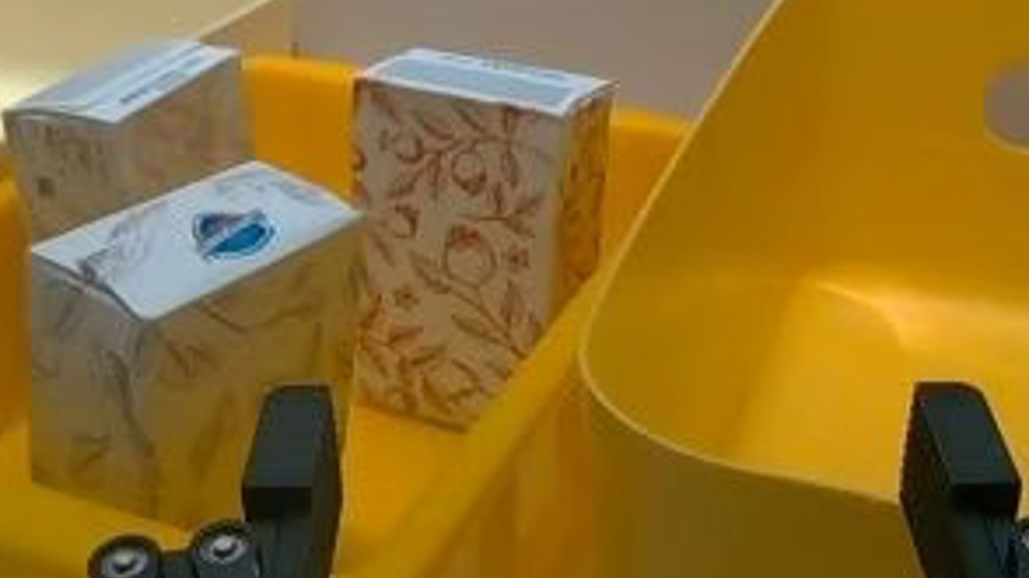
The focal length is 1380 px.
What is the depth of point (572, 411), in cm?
30.3
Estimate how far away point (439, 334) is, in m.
0.38
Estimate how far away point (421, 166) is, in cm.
37.0
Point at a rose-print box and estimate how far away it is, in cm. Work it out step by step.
Pixel: (477, 162)
Endpoints: (456, 426), (485, 63)
Span in pixels = sqrt((485 - 456)^2 + (426 - 63)^2) = 364 px
Actual span ≈ 10.3 cm
Depth = focal length * actual span / span in pixels = 1380 * 10.3 / 364 = 39.0 cm
